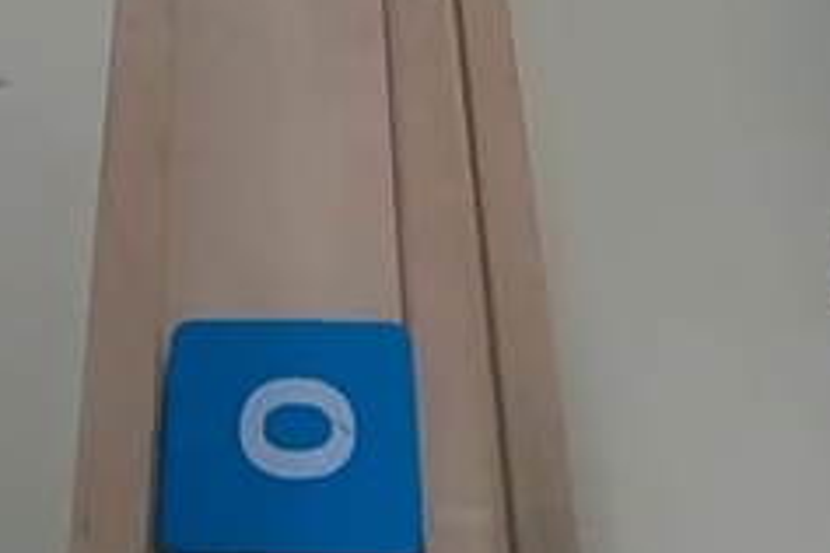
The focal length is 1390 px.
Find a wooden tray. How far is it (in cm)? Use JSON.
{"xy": [316, 159], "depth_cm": 19.9}
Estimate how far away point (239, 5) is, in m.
0.217
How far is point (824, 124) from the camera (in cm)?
20.7
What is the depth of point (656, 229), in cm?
19.5
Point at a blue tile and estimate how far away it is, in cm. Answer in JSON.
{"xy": [292, 421], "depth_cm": 16.7}
